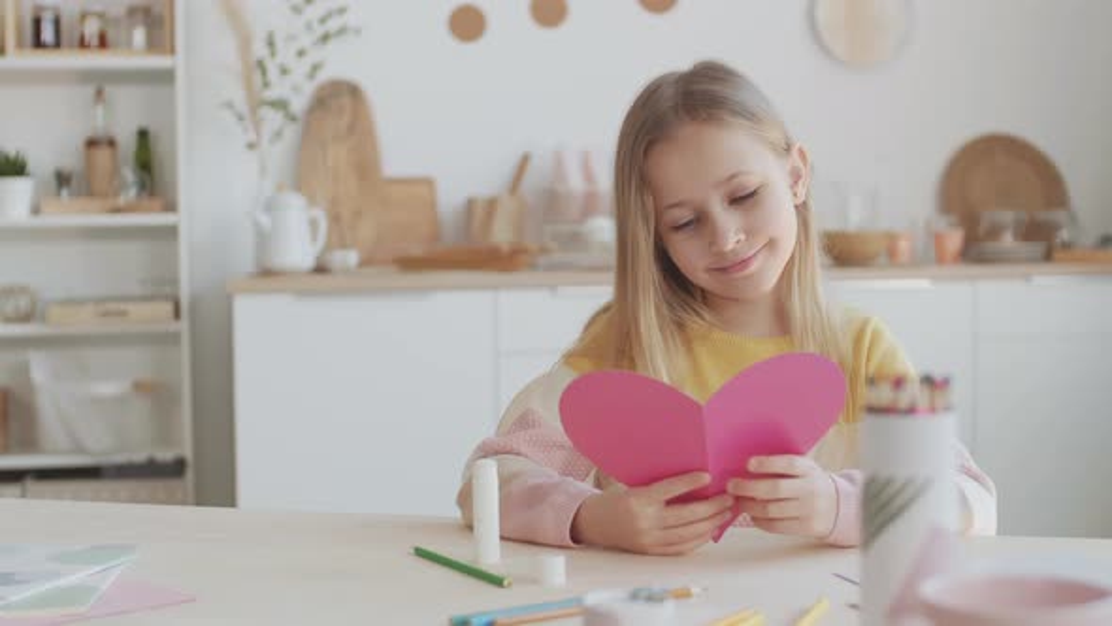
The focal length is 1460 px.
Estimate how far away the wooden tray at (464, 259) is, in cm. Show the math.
Edge pixels: (396, 258), (534, 258)
Physical size across the line of sight ~ 35.6 cm
Apparent size = 534 - 396 = 138 px
Depth = focal length * physical size / apparent size = 1460 * 35.6 / 138 = 376.6 cm
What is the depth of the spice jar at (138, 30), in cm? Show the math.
Edge pixels: (138, 3), (136, 51)
Physical size across the line of sight ~ 13.1 cm
Apparent size = sqrt((138 - 136)**2 + (51 - 3)**2) = 48 px
Depth = focal length * physical size / apparent size = 1460 * 13.1 / 48 = 398.5 cm
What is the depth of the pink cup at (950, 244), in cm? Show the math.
Edge pixels: (948, 227), (948, 264)
Physical size across the line of sight ~ 10.1 cm
Apparent size = 264 - 227 = 37 px
Depth = focal length * physical size / apparent size = 1460 * 10.1 / 37 = 398.5 cm
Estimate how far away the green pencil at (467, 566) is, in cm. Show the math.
Edge pixels: (412, 549), (510, 585)
Physical size across the line of sight ~ 9.7 cm
Apparent size = sqrt((510 - 412)**2 + (585 - 549)**2) = 104 px
Depth = focal length * physical size / apparent size = 1460 * 9.7 / 104 = 136.2 cm
